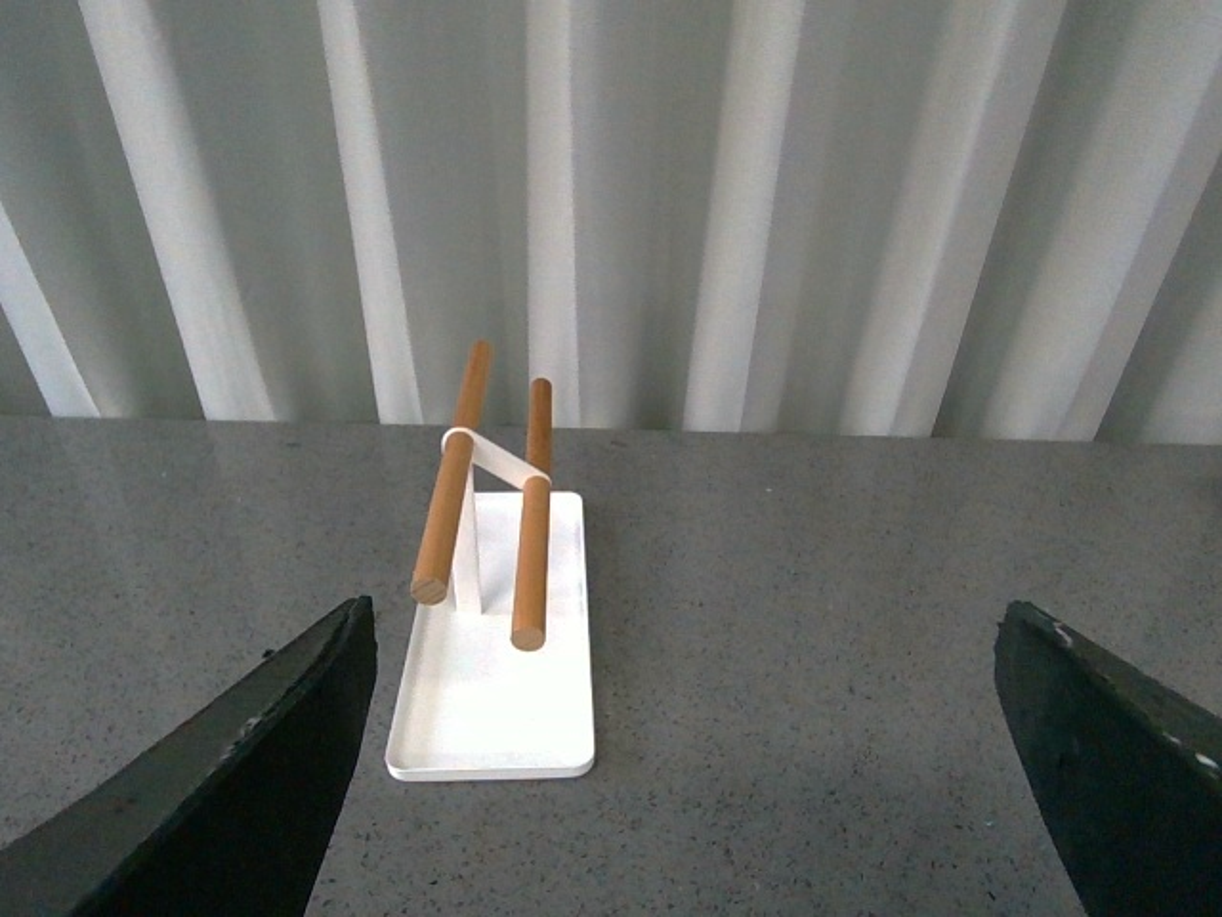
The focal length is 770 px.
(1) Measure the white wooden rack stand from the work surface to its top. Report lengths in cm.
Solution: 13.7 cm
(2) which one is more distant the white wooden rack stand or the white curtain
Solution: The white curtain
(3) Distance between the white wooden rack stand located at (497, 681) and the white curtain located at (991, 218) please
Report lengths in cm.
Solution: 53.3 cm
